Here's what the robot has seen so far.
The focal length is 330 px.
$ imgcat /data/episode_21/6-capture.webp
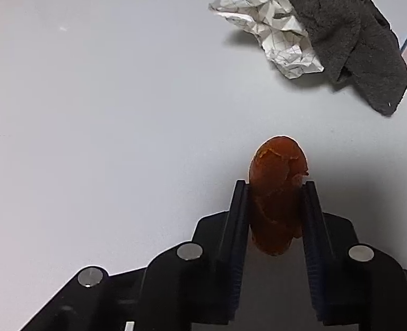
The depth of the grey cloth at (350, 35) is 0.14 m.
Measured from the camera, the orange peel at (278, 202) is 0.12 m away.
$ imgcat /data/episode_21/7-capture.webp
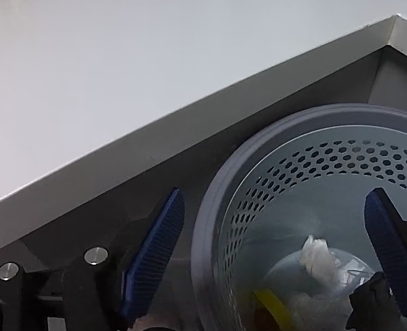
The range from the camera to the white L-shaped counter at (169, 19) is 0.26 m.
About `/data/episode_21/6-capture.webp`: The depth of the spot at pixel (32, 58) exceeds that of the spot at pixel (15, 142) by 0.05 m.
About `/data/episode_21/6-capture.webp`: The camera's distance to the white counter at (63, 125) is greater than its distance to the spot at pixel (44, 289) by 0.05 m.
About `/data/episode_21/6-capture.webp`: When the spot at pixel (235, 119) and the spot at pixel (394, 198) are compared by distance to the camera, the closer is the spot at pixel (394, 198).
